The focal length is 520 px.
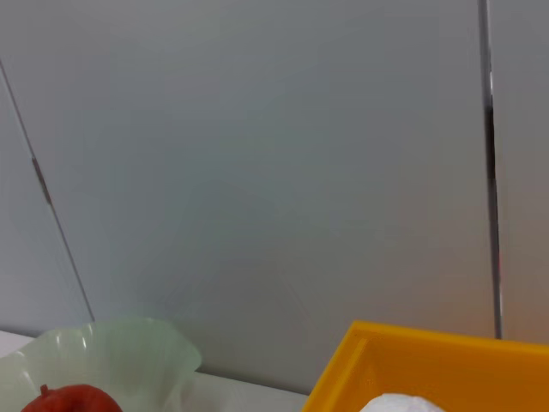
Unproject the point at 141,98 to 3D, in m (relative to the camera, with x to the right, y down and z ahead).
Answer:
(-0.108, -0.084, 0.405)

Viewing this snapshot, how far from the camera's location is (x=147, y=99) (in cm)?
40.3

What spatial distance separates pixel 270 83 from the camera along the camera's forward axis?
35.2cm

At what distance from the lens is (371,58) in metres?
0.316

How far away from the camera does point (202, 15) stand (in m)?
0.355

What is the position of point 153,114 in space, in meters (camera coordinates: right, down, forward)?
(-0.099, -0.072, 0.406)

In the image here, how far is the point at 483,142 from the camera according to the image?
30.9 centimetres

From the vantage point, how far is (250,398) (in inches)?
17.32

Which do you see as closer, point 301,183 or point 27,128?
point 301,183

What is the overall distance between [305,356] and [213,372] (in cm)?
10.7

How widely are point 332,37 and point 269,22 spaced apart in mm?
43

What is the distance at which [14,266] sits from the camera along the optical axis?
0.579 meters

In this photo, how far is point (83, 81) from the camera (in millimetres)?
425

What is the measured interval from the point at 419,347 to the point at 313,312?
0.349ft

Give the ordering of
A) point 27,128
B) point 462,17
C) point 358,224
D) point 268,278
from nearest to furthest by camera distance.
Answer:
point 462,17
point 358,224
point 268,278
point 27,128

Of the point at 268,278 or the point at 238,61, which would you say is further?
the point at 268,278

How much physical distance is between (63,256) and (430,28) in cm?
41.4

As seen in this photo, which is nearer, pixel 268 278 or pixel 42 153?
pixel 268 278

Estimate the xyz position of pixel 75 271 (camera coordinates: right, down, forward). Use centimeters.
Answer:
(-20.9, 6.6, 53.5)

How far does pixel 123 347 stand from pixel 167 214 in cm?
13.6

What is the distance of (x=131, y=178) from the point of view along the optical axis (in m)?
0.444

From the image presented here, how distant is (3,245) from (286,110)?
0.392 meters

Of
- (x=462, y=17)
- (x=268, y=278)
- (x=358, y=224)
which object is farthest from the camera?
(x=268, y=278)
